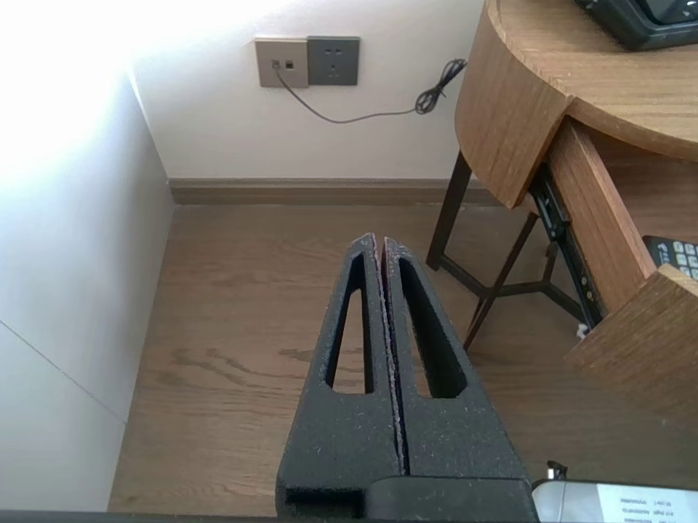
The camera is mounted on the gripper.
depth of pixel column 360, row 203: 1.11 meters
pixel column 90, row 288 camera depth: 0.69 meters
pixel column 541, row 375 depth (from camera): 0.88 meters
farther from camera (pixel column 178, row 314 vs pixel column 501, row 116): Pixel column 178, row 314
pixel column 501, row 219 depth (from camera): 1.10 meters
pixel column 694, row 133 depth estimate: 0.41 meters
